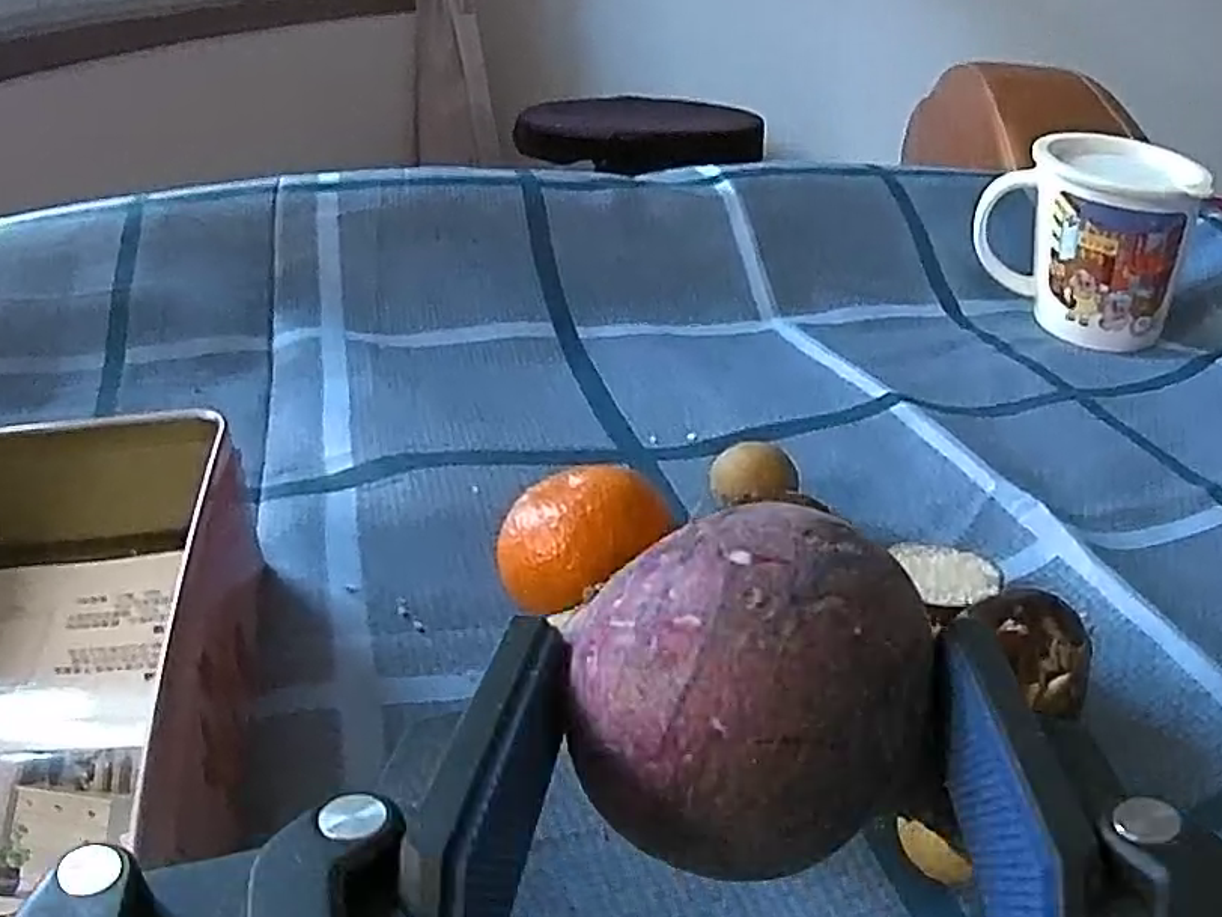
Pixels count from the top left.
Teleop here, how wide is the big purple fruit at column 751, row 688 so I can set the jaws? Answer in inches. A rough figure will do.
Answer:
I'd put it at 2 in.
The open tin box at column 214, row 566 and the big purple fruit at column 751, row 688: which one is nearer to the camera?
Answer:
It looks like the big purple fruit is nearer.
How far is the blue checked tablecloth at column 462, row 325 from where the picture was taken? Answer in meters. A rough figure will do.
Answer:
Its depth is about 0.39 m.
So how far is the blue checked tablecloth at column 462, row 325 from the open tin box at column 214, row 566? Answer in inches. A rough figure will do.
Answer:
Roughly 8 in.
